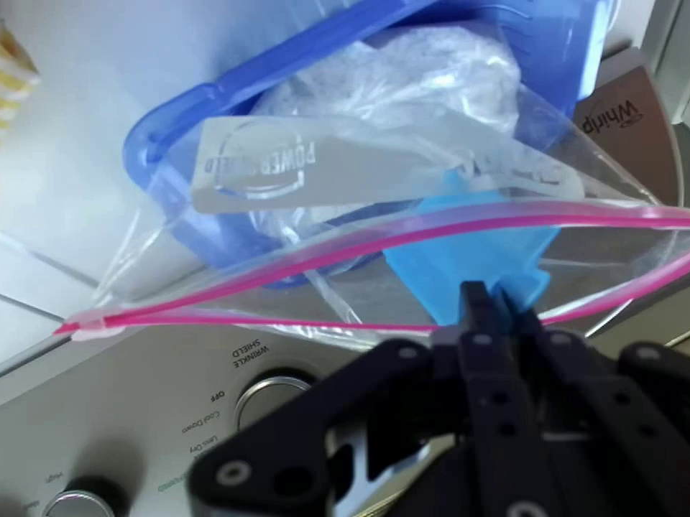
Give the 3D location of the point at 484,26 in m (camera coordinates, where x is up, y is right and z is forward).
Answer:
(0.132, 0.079, 0.295)

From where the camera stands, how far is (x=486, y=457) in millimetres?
78

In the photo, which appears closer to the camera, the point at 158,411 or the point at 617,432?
the point at 617,432

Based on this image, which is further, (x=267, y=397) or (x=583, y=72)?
(x=267, y=397)

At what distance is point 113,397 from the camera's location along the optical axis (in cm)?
39.9

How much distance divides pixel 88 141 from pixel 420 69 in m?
0.170

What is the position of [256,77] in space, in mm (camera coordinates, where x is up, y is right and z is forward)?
(72, -35, 215)

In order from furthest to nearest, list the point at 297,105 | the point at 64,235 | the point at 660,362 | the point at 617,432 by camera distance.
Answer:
the point at 64,235 > the point at 297,105 > the point at 660,362 > the point at 617,432

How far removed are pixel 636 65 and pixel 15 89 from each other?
0.378 meters

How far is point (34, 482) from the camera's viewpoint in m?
0.403

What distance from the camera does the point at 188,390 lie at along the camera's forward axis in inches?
15.56

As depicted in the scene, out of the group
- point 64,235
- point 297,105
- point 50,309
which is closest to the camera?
point 297,105

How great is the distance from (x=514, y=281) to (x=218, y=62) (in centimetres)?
17.8

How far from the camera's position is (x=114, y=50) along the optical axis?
23.4cm

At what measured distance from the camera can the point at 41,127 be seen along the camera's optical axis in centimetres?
25.5

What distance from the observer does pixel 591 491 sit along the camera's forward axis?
0.080m

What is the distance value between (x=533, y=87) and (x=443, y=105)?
76 mm

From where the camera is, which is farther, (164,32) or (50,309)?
(50,309)

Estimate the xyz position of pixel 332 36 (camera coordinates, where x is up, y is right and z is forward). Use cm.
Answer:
(8.7, -0.5, 20.9)

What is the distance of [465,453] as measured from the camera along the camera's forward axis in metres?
0.090

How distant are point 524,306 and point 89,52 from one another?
20.5 centimetres

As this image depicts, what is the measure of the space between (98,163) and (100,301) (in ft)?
0.448

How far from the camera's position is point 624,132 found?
370mm
